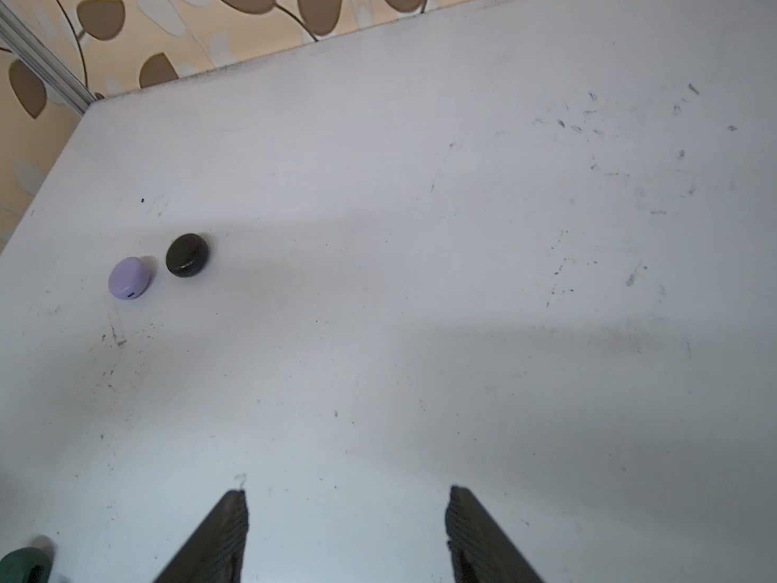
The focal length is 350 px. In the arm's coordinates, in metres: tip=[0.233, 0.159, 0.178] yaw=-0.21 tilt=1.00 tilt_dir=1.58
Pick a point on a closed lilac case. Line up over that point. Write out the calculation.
Closed lilac case: pixel (130, 278)
Where the gripper would land: (424, 511)
Gap right in the image ≈ -0.306 m
Gap up in the image ≈ 0.220 m
Image right, in the arm's axes = (cos(yaw), sin(yaw)) = (cos(-0.21), sin(-0.21)) = (0.978, -0.208)
Image up, in the arm's axes = (-sin(yaw), cos(yaw)) = (0.208, 0.978)
Move = gap right · image right + gap up · image up = -0.306 · (0.978, -0.208) + 0.220 · (0.208, 0.978) = (-0.254, 0.279) m
Goal = tip + move = (0.233, 0.159) + (-0.254, 0.279) = (-0.021, 0.438) m
Length of the move = √((-0.254)² + 0.279²) = 0.377 m
Lined up before moving (within 0.02 m)? 0.377 ≥ 0.02, so no
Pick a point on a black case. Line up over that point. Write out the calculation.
Black case: pixel (187, 254)
Where the gripper would land: (424, 511)
Gap right in the image ≈ -0.230 m
Gap up in the image ≈ 0.233 m
Image right, in the arm's axes = (cos(yaw), sin(yaw)) = (cos(-0.21), sin(-0.21)) = (0.978, -0.208)
Image up, in the arm's axes = (-sin(yaw), cos(yaw)) = (0.208, 0.978)
Move = gap right · image right + gap up · image up = -0.230 · (0.978, -0.208) + 0.233 · (0.208, 0.978) = (-0.176, 0.276) m
Goal = tip + move = (0.233, 0.159) + (-0.176, 0.276) = (0.057, 0.435) m
Length of the move = √((-0.176)² + 0.276²) = 0.327 m
Lined up before moving (within 0.02 m)? 0.327 ≥ 0.02, so no
